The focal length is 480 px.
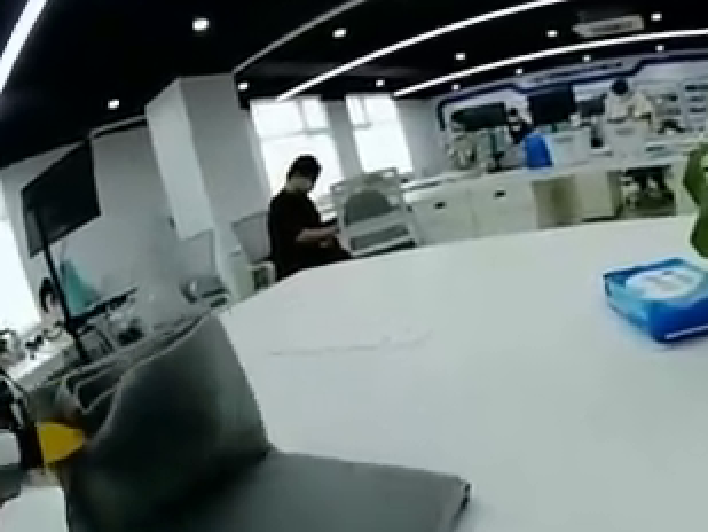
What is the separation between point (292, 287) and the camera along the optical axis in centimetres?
127.4

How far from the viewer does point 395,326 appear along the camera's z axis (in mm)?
671

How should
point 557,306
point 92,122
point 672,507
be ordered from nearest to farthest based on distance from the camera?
point 672,507, point 557,306, point 92,122

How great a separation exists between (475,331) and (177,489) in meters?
0.383

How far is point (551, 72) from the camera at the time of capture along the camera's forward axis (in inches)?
211.05

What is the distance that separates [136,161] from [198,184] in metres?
0.994

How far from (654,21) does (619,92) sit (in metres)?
1.204

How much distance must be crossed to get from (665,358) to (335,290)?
77.4 centimetres

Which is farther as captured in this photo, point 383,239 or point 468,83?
point 468,83

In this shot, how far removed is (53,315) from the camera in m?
2.650

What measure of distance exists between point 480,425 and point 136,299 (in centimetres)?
239.9

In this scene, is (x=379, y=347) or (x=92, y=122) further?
(x=92, y=122)

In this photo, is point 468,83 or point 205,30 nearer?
point 205,30

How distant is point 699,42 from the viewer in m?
4.416

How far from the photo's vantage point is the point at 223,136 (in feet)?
13.400

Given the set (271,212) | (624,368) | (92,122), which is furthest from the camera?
(92,122)

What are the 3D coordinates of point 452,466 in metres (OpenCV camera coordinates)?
(0.067, 0.141, 0.315)

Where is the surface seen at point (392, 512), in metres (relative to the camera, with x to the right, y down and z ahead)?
(0.019, 0.147, 0.264)

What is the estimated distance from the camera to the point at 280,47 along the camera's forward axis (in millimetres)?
4344

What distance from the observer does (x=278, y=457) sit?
37.0 centimetres

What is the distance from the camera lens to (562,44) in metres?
5.213

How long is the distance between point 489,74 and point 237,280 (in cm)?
428.9

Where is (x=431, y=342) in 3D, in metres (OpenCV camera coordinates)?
(0.093, 0.092, 0.567)
